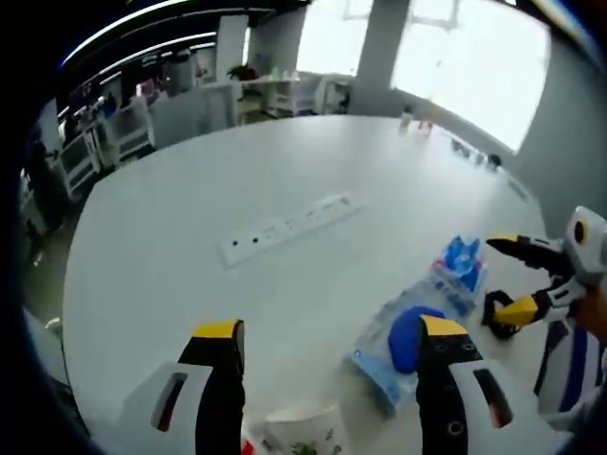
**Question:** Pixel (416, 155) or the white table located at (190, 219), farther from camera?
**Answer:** pixel (416, 155)

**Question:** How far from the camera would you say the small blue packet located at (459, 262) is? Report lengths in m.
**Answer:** Around 0.295 meters.

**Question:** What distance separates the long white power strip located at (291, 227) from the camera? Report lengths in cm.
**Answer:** It's about 35.3 centimeters away.

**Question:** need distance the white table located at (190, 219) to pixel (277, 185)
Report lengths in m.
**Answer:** Around 0.196 meters.

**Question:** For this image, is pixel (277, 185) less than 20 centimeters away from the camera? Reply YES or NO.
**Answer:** NO

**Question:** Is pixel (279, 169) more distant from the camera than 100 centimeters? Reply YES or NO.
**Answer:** NO

